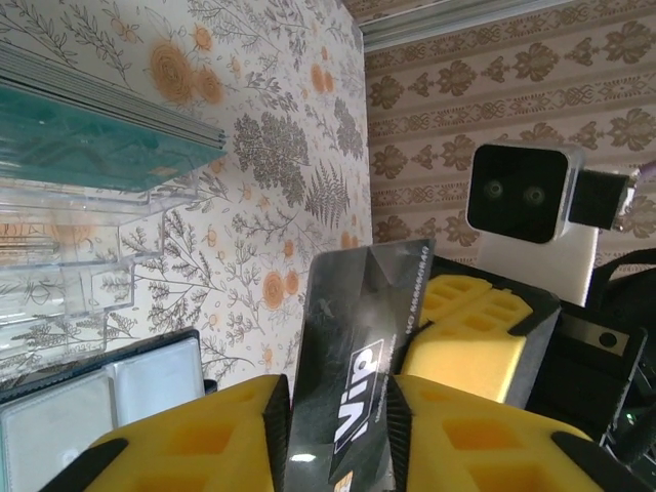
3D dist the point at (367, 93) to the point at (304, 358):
0.812 metres
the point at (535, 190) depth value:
0.170 metres
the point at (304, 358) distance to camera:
0.087 metres
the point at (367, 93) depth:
0.820 metres
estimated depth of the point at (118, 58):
0.256 metres
